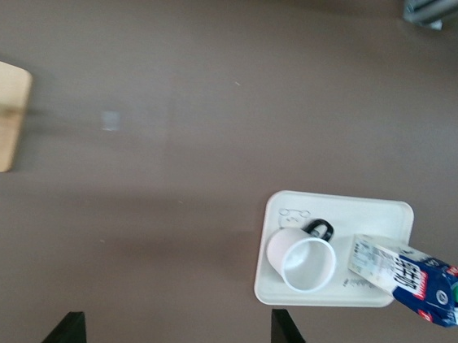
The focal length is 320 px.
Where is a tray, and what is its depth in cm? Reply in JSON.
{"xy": [352, 215], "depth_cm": 59.9}
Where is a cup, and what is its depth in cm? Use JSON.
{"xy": [303, 258], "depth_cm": 59.9}
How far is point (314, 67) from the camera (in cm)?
53.9
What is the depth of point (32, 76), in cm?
47.4
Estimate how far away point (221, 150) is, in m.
0.539
